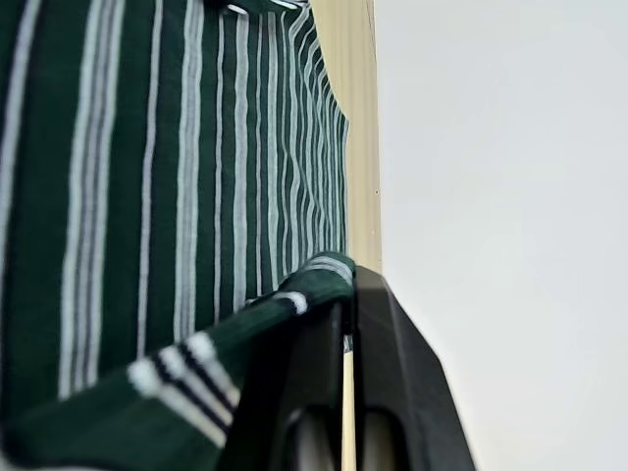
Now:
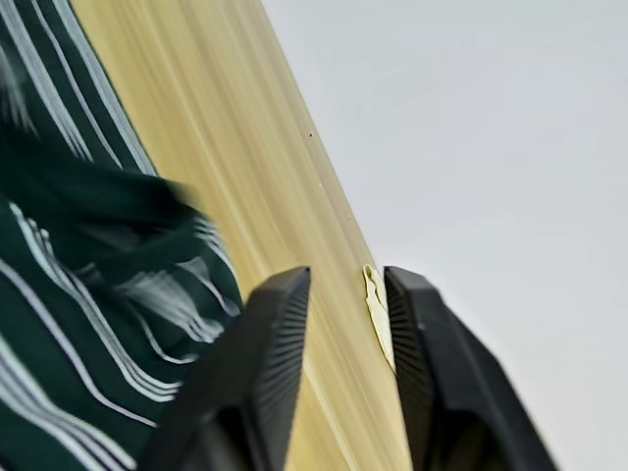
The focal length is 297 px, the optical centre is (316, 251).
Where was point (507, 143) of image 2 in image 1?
[530, 270]
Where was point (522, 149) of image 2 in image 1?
[540, 279]
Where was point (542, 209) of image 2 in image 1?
[542, 332]
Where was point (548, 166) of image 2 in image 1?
[556, 300]
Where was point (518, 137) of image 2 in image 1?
[540, 269]
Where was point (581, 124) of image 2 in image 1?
[592, 278]
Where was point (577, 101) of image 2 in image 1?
[594, 260]
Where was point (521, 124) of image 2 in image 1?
[545, 260]
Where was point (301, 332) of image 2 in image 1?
moved
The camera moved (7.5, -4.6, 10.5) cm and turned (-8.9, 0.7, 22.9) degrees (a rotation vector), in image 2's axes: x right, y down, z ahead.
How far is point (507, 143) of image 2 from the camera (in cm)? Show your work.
Match in image 1: (530, 270)
Lens distortion: small
Without the rotation = (530, 270) rotated by (8.9, -0.7, -22.9) degrees = (511, 139)
Parallax in x = 511 - 507 = 4 px, too small to triangulate
Estimated depth ≈ 49.9 cm
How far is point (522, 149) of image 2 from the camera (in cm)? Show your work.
Match in image 1: (540, 279)
Lens distortion: small
Without the rotation = (540, 279) rotated by (8.9, -0.7, -22.9) degrees = (523, 144)
Parallax in y = 144 - 149 = -5 px, too small to triangulate
Estimated depth ≈ 49.5 cm
